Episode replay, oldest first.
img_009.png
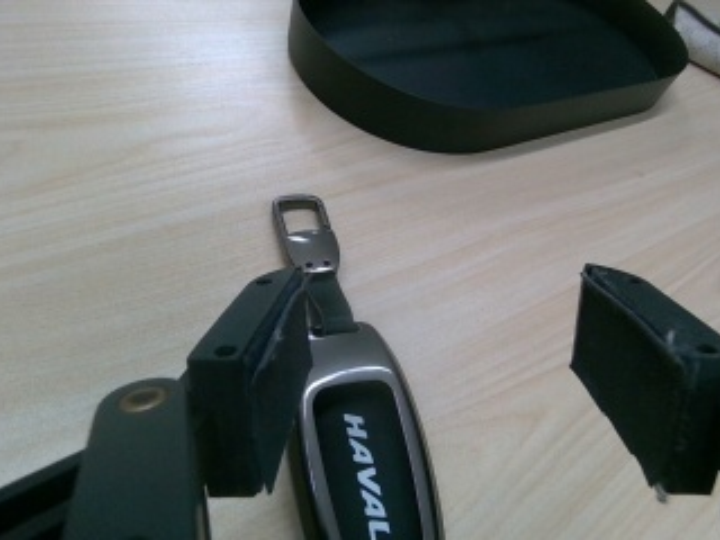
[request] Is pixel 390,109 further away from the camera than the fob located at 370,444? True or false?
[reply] true
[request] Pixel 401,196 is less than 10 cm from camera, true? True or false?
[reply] false
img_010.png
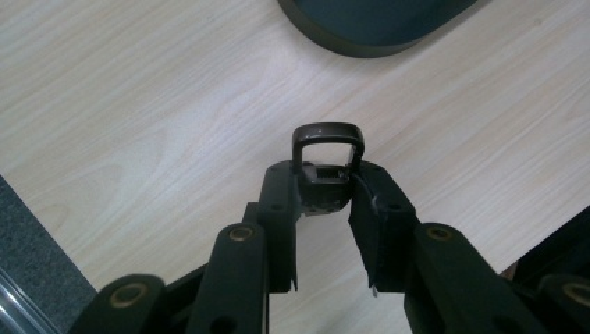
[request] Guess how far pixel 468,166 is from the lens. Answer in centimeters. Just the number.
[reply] 24.1
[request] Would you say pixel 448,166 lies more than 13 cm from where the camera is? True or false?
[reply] true
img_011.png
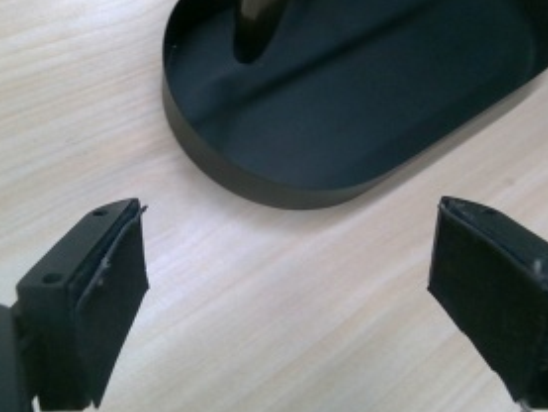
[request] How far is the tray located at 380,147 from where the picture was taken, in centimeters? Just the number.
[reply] 26.0
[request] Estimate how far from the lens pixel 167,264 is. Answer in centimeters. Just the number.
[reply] 20.5
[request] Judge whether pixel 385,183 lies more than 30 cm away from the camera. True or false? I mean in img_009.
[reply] false
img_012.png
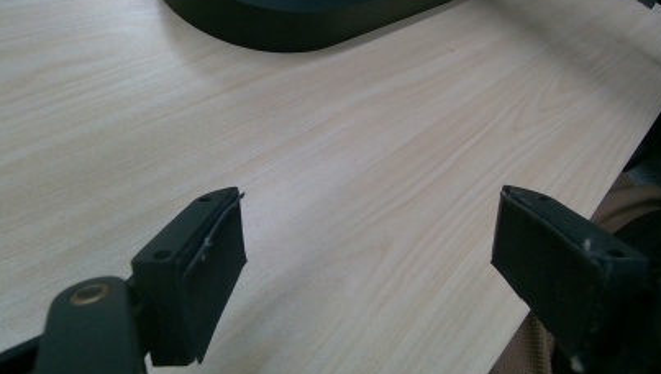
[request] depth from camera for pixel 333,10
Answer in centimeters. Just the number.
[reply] 21.4
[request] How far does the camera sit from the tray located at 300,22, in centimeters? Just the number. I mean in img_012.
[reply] 20.8
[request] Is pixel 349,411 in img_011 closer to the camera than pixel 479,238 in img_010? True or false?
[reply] true
